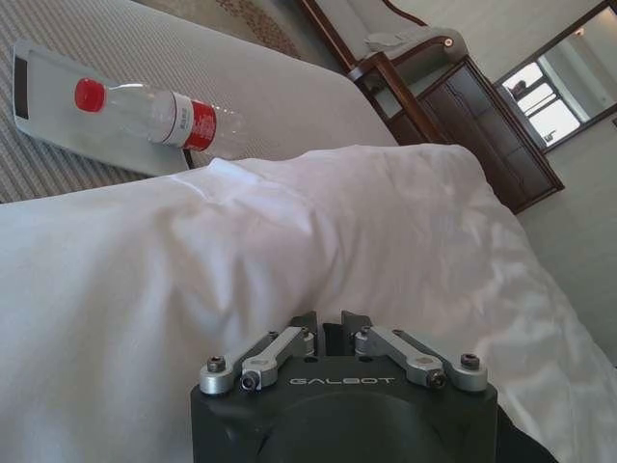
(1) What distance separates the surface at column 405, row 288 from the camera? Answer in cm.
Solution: 34.0 cm
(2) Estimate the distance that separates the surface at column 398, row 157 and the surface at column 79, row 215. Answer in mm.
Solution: 440 mm
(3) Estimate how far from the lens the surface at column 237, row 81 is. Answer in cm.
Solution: 74.1 cm
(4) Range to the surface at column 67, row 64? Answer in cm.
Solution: 41.7 cm
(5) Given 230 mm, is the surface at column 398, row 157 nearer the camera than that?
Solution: no
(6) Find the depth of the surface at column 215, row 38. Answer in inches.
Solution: 30.5 in
